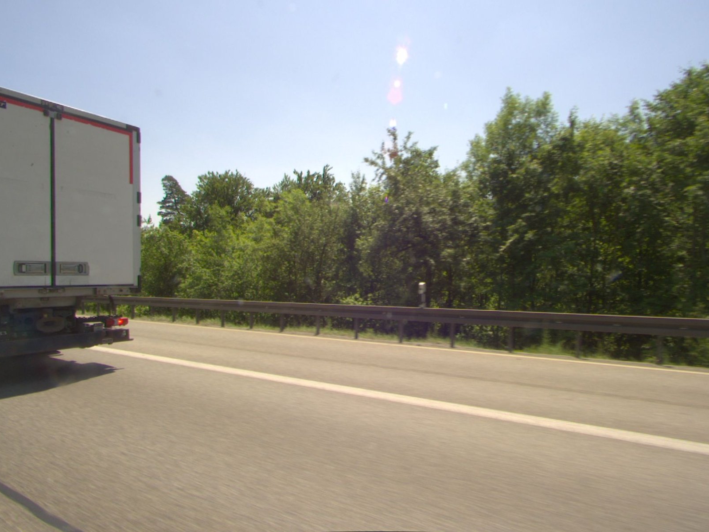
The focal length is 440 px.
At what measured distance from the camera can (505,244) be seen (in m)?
14.5

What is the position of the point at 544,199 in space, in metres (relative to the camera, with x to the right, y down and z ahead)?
(6.69, -2.24, 15.06)

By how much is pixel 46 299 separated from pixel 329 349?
484 centimetres

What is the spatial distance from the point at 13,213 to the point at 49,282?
3.16 feet

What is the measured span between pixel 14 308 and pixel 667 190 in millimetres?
15744

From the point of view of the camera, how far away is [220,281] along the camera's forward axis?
26.2m

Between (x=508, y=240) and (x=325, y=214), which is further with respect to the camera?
(x=325, y=214)

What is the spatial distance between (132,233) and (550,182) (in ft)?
41.7

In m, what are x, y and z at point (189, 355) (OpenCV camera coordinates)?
(-3.11, 1.64, 8.38)

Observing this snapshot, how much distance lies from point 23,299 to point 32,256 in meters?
0.56

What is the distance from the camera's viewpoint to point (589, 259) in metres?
18.4

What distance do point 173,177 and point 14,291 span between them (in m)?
72.7

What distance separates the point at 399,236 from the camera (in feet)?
55.6

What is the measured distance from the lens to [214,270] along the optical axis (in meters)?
28.9

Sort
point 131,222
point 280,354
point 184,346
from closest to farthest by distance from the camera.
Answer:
point 131,222 < point 280,354 < point 184,346

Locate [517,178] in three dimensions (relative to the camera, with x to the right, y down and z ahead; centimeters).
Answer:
(560, -288, 1476)

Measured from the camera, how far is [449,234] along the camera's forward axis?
1533cm

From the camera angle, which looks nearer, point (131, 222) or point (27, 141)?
point (27, 141)

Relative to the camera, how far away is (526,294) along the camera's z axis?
1638 centimetres

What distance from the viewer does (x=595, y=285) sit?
662 inches

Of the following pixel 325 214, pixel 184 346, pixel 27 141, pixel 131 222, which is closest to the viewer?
pixel 27 141

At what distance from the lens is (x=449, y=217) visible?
15.2m

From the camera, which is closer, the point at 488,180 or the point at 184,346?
the point at 184,346
